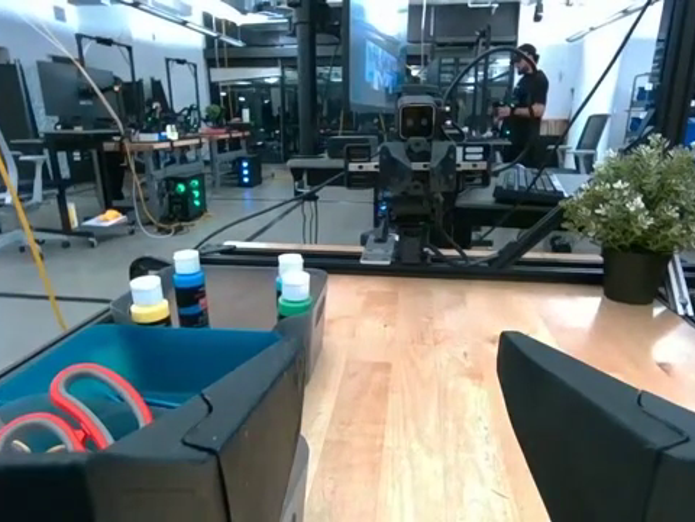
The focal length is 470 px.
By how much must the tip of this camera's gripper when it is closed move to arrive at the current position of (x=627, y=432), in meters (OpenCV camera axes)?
(0.026, 0.003, -0.047)

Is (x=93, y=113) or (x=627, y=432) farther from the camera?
(x=93, y=113)

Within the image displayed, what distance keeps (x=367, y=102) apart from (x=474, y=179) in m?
0.687

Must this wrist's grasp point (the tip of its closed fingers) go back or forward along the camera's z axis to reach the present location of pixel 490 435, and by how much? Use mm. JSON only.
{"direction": "forward", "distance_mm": 271}

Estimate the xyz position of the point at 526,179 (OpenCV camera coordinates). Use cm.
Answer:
(43.7, -20.0, 113.9)

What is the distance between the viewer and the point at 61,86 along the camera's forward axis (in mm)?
4054

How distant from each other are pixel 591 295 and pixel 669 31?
379mm

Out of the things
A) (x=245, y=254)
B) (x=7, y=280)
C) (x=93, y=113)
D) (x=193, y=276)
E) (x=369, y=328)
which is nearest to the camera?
(x=193, y=276)

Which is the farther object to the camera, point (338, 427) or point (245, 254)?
point (245, 254)

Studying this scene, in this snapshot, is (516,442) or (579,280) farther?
(579,280)

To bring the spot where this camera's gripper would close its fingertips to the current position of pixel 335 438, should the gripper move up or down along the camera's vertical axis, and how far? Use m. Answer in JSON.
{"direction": "down", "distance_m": 0.124}

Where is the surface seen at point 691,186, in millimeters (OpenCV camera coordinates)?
(422, -92, 564)

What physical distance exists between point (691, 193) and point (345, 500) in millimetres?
545

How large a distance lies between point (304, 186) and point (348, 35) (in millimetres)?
380

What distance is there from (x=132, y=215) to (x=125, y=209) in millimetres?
86

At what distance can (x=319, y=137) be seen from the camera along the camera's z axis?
1.251 m

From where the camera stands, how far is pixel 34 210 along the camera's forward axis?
4294 mm

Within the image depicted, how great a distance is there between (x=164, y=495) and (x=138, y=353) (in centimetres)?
42.8

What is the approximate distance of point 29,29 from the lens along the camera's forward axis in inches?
168.67

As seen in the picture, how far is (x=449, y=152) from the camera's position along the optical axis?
1.905 feet

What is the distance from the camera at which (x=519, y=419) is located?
0.308ft

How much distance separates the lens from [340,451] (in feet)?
1.194

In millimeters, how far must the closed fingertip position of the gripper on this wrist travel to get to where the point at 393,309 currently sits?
531

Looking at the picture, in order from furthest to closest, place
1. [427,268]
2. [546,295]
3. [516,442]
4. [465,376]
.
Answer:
1. [427,268]
2. [546,295]
3. [465,376]
4. [516,442]

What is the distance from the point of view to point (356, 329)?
0.576 metres

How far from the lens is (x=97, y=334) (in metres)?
0.417

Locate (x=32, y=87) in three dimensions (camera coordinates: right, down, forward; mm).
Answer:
(-2790, -1534, 4182)
